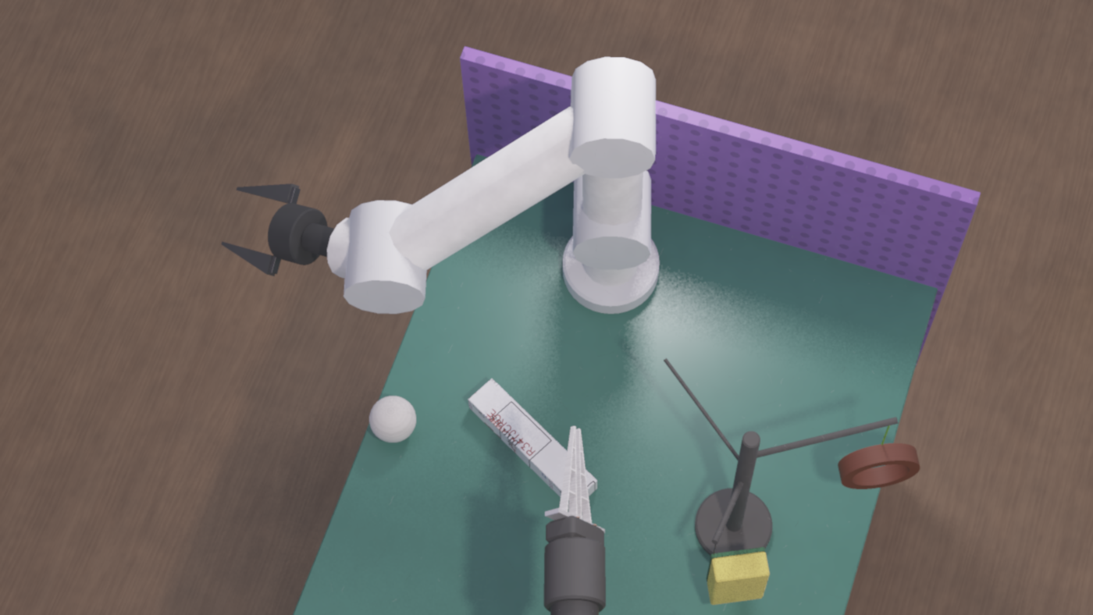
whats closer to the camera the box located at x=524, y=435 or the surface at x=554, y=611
The surface at x=554, y=611

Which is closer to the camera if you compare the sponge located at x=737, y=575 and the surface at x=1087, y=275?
The sponge located at x=737, y=575

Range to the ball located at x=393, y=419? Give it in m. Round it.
About 2.9 m

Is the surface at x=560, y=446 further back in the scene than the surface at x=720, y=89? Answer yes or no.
No

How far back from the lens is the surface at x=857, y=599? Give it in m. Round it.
About 3.7 m

